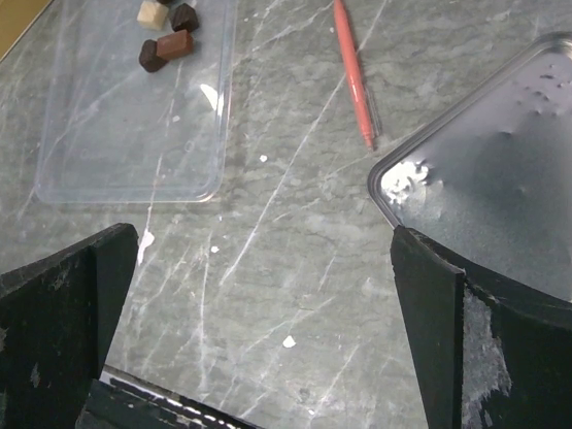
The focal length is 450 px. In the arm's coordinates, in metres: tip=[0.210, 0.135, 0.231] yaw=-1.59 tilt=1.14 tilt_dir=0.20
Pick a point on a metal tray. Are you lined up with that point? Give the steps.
Metal tray: at (549, 180)
Spot straight below the gripper: (398, 259)
Error right in the picture ≈ 0.108 m
Error up in the picture ≈ 0.052 m
Picture right, in the arm's axes = (cos(yaw), sin(yaw)) = (cos(-1.59), sin(-1.59)) = (-0.019, -1.000)
Picture up, in the arm's axes = (-sin(yaw), cos(yaw)) = (1.000, -0.019)
Move = error right × picture right + error up × picture up = 0.108 × (-0.019, -1.000) + 0.052 × (1.000, -0.019) = (0.050, -0.109) m
Goal = tip + move = (0.210, 0.135) + (0.050, -0.109) = (0.260, 0.026) m
Length of the move = √(0.050² + (-0.109)²) = 0.120 m
Lined up (within 0.02 m)? 0.120 ≥ 0.02, so no
